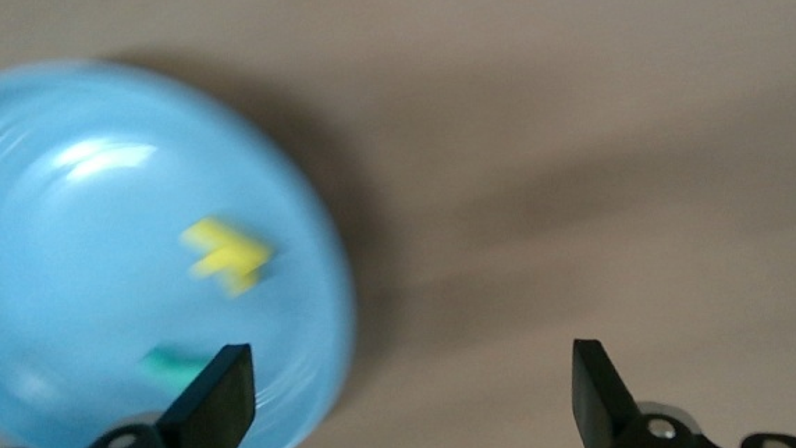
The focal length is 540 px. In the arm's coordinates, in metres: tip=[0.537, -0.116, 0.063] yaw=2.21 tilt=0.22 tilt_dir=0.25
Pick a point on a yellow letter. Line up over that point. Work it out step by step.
Yellow letter: pixel (227, 255)
Spot straight below the gripper: (439, 243)
Gap right in the picture: about -0.090 m
Gap up in the picture: about -0.002 m
Picture right, in the arm's axes = (cos(yaw), sin(yaw)) = (cos(2.21), sin(2.21)) = (-0.597, 0.803)
Picture up, in the arm's axes = (-sin(yaw), cos(yaw)) = (-0.803, -0.597)
Move = gap right * picture right + gap up * picture up = -0.090 * (-0.597, 0.803) + (-0.002) * (-0.803, -0.597) = (0.055, -0.071) m
Target = tip + move = (0.537, -0.116) + (0.055, -0.071) = (0.592, -0.187) m
Length of the move = sqrt(0.055^2 + (-0.071)^2) = 0.090 m
Already lined up (within 0.02 m)? 0.090 >= 0.02, so no
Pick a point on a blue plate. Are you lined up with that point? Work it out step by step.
Blue plate: pixel (85, 226)
Spot straight below the gripper: (439, 243)
Gap right in the picture: about -0.156 m
Gap up in the picture: about 0.009 m
Picture right, in the arm's axes = (cos(yaw), sin(yaw)) = (cos(2.21), sin(2.21)) = (-0.597, 0.803)
Picture up, in the arm's axes = (-sin(yaw), cos(yaw)) = (-0.803, -0.597)
Move = gap right * picture right + gap up * picture up = -0.156 * (-0.597, 0.803) + 0.009 * (-0.803, -0.597) = (0.086, -0.131) m
Target = tip + move = (0.537, -0.116) + (0.086, -0.131) = (0.623, -0.247) m
Length of the move = sqrt(0.086^2 + (-0.131)^2) = 0.157 m
Lined up (within 0.02 m)? 0.157 >= 0.02, so no
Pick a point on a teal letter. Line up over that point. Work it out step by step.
Teal letter: pixel (174, 363)
Spot straight below the gripper: (439, 243)
Gap right in the picture: about -0.126 m
Gap up in the picture: about -0.061 m
Picture right, in the arm's axes = (cos(yaw), sin(yaw)) = (cos(2.21), sin(2.21)) = (-0.597, 0.803)
Picture up, in the arm's axes = (-sin(yaw), cos(yaw)) = (-0.803, -0.597)
Move = gap right * picture right + gap up * picture up = -0.126 * (-0.597, 0.803) + (-0.061) * (-0.803, -0.597) = (0.124, -0.065) m
Target = tip + move = (0.537, -0.116) + (0.124, -0.065) = (0.661, -0.181) m
Length of the move = sqrt(0.124^2 + (-0.065)^2) = 0.140 m
Already lined up (within 0.02 m)? 0.140 >= 0.02, so no
